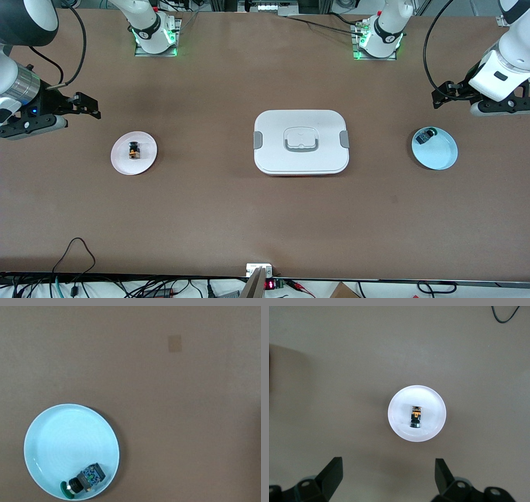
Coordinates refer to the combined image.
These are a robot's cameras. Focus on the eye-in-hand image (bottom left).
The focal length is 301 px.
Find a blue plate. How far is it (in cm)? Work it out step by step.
Pixel: (57, 448)
Opposite edges: (24, 452), (119, 452)
Span in the image = 119 − 24 = 95 px
True span ≈ 18.4 cm
Distance = focal length × true span ÷ span in the image = 301 × 18.4 ÷ 95 = 58.3 cm
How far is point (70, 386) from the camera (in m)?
0.561
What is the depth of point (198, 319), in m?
0.525
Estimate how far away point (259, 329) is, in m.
0.518
